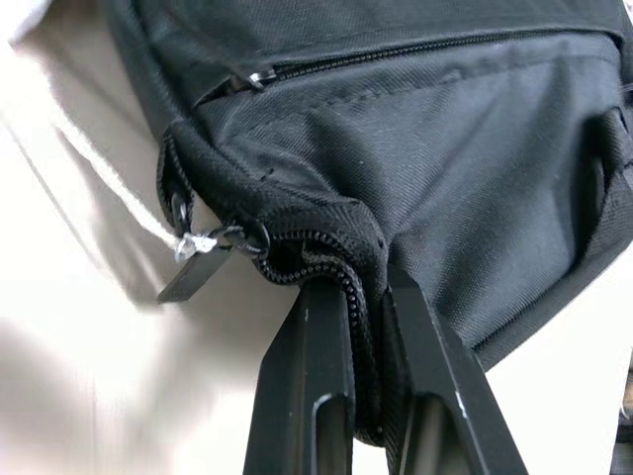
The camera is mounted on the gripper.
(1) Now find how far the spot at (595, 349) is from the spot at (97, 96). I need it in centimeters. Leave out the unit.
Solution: 23.7
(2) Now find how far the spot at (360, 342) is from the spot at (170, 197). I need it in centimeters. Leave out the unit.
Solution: 5.1
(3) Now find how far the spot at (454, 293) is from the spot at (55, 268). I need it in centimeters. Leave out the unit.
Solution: 10.8
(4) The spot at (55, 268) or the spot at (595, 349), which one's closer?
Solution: spot at (55, 268)
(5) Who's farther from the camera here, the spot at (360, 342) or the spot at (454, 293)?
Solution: spot at (454, 293)
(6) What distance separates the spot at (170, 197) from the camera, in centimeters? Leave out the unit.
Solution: 8.5
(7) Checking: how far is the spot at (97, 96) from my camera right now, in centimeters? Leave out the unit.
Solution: 11.0
